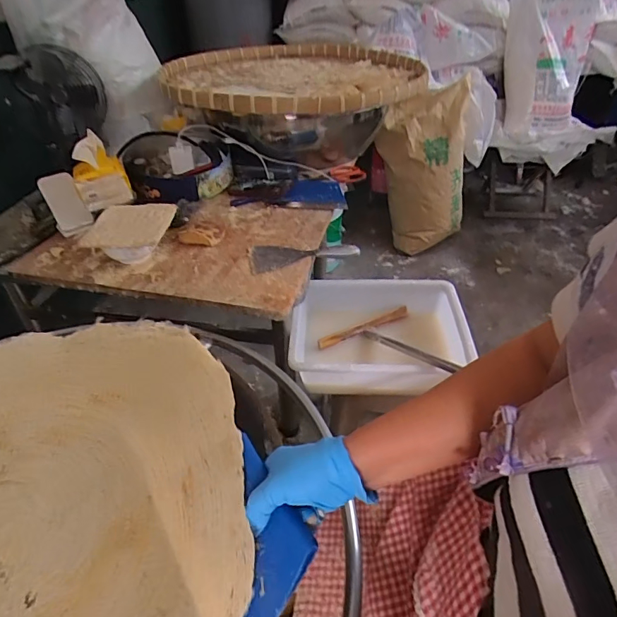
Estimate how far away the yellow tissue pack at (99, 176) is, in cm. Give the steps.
Edges: (87, 129), (119, 204)
Physical size ≈ 17.4 cm
Size in the image = √((119 − 87)² + (204 − 129)²) = 82 px
Focal length ≈ 440 px
Distance = focal length × physical size / size in the image = 440 × 17.4 / 82 = 93.4 cm
